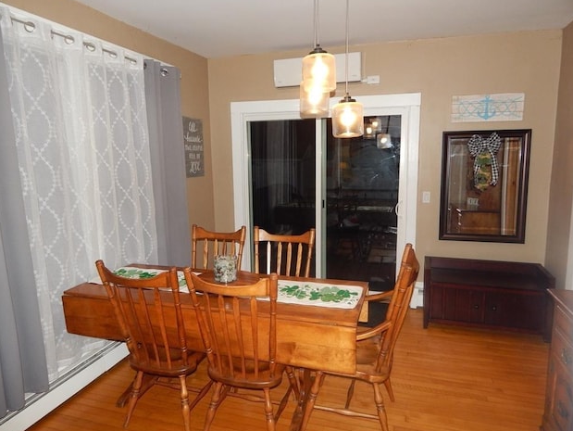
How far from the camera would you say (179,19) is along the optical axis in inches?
111

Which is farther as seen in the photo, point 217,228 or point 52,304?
point 217,228

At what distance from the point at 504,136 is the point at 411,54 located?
1082 mm

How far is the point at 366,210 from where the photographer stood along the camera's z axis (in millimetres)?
3952

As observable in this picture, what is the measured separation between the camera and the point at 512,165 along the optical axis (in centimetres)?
340

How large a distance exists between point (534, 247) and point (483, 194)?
2.07 feet

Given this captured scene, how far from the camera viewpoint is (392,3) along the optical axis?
102 inches

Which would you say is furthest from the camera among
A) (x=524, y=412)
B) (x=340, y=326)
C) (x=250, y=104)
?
(x=250, y=104)

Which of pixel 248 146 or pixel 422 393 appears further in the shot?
pixel 248 146

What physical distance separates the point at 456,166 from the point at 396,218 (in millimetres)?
722

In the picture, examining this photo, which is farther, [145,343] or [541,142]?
[541,142]

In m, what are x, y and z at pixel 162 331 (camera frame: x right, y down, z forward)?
(-0.59, 0.55, 1.85)

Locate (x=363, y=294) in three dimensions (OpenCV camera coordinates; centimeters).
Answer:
(42, 43, 211)

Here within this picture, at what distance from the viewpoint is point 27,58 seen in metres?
2.05

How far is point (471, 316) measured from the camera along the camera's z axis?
3200 mm

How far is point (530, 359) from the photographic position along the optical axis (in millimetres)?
2861

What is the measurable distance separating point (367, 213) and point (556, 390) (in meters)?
2.30

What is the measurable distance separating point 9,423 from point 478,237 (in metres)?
3.63

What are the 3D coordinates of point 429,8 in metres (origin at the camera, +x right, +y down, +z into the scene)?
(1.00, -1.44, 2.71)

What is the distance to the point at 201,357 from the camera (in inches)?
82.1

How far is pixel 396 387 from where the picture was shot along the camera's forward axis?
2.52 metres

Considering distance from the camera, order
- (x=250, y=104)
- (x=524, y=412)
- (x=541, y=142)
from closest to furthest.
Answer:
(x=524, y=412) < (x=541, y=142) < (x=250, y=104)

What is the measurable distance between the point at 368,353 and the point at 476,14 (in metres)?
2.50
